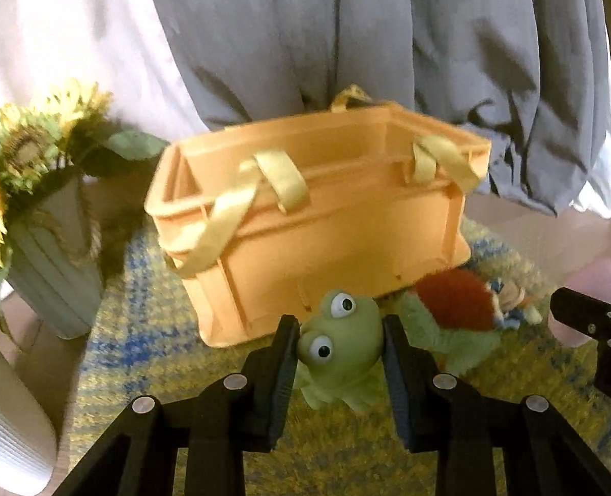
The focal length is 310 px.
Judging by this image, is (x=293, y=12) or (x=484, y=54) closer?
(x=293, y=12)

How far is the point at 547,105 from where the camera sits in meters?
0.343

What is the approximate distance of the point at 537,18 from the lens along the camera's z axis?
0.865 ft

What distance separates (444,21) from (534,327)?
0.423 metres

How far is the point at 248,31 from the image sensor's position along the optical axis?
0.977ft

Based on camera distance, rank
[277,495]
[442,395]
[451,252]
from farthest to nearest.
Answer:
1. [451,252]
2. [277,495]
3. [442,395]

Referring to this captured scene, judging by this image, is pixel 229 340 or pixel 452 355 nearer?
pixel 452 355

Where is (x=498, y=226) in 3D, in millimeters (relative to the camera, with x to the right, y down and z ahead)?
(272, -30, 381)

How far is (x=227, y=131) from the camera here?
333 millimetres

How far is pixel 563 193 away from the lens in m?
0.369

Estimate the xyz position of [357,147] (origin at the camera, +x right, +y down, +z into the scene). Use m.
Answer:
(0.065, -0.130, 0.386)

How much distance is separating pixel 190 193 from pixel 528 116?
0.507 m

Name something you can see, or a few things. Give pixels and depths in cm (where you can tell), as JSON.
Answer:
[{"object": "ribbed vase", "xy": [53, 275]}, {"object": "grey cloth", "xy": [369, 16], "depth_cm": 30.8}, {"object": "orange crate", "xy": [323, 224], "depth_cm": 23.2}, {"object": "green frog toy", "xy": [341, 349], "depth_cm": 10.1}]

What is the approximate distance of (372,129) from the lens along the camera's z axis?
1.238 ft

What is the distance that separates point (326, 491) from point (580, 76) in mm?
552

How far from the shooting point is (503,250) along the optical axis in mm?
328

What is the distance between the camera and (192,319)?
0.294m

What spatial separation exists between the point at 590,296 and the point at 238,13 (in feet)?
1.355
